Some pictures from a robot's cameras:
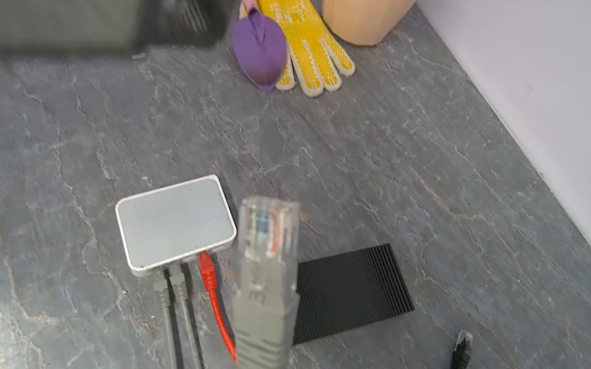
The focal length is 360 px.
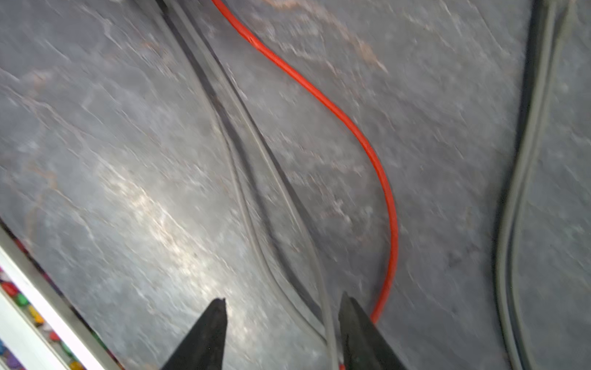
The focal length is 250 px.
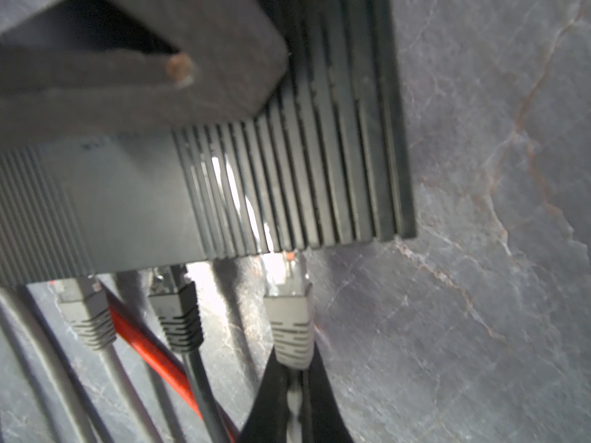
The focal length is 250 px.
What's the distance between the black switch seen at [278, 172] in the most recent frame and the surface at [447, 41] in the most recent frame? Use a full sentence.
The actual distance between the black switch seen at [278, 172] in the most recent frame and the surface at [447, 41] in the most recent frame is close to 0.080 meters.

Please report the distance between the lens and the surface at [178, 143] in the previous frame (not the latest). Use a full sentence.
The camera sees the surface at [178, 143] in the previous frame (not the latest) at a depth of 0.187 meters.

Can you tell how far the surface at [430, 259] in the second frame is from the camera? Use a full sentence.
Measured from the camera, the surface at [430, 259] in the second frame is 0.213 meters away.

